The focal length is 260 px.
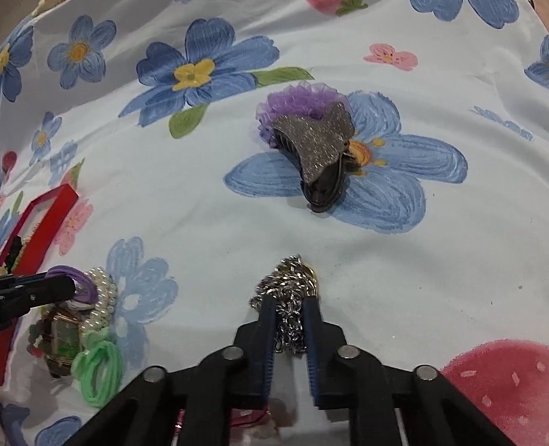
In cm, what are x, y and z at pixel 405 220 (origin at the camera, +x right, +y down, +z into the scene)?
(7.5, -0.2, 13.6)

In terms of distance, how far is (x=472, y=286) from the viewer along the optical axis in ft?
0.337

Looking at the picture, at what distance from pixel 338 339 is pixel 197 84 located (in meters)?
0.401

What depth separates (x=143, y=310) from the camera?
0.146 m

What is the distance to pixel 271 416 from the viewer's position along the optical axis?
0.089 metres

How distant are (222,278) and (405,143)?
0.170 metres

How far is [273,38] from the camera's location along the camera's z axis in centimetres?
35.5

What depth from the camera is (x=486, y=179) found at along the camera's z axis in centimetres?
14.2

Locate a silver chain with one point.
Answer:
[291,284]

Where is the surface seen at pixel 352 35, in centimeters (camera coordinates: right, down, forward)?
(12.1, -30.5, 32.3)

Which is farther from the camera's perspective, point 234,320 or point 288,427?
point 234,320

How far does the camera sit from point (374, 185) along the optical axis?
0.517 ft

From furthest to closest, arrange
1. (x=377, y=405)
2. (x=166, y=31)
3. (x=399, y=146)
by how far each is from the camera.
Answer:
1. (x=166, y=31)
2. (x=399, y=146)
3. (x=377, y=405)

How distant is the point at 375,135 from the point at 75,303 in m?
0.272

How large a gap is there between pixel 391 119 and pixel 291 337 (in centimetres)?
19.9

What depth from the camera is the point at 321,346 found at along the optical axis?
0.082 meters

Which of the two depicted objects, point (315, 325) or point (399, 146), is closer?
point (315, 325)

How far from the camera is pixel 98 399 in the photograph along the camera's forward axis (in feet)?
0.337
